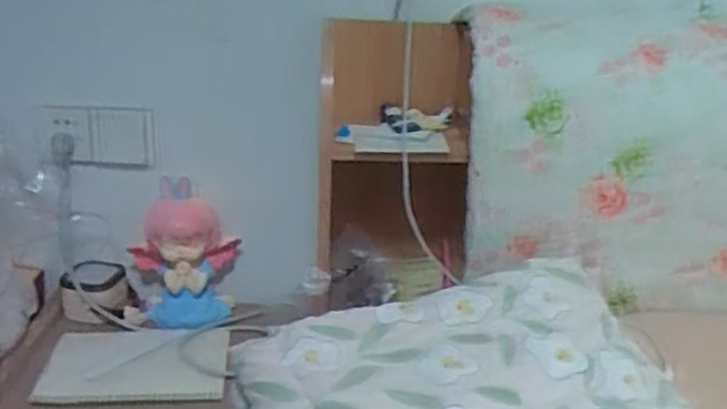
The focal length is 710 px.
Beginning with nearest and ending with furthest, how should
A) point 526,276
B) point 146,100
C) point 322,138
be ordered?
point 526,276
point 322,138
point 146,100

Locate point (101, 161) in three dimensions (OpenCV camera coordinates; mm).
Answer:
(-409, -67, 1108)

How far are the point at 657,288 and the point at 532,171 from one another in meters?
0.253

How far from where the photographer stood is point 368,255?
106.1cm

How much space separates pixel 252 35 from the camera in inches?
36.25

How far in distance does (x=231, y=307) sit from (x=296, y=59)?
1.500 feet

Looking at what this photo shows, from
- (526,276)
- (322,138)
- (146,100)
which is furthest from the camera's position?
(146,100)

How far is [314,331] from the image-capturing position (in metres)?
0.745

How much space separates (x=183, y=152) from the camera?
1.084 m

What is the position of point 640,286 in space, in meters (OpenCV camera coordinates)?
(0.377, 0.113, 0.967)

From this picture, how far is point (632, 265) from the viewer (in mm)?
948

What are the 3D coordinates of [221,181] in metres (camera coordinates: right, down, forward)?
(-0.217, -0.036, 1.087)

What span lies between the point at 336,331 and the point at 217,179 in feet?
1.398

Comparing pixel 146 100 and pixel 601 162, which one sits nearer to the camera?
pixel 601 162

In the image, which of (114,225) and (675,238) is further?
(114,225)

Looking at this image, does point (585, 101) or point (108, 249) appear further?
point (108, 249)

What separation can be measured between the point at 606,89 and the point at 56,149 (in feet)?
2.595

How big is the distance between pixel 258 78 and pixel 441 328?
0.417m

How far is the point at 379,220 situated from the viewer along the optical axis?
988 mm

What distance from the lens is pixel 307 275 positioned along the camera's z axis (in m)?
0.954

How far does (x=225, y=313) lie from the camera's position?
1112 mm

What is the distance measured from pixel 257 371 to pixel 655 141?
56.5cm

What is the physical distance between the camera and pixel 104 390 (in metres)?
0.963
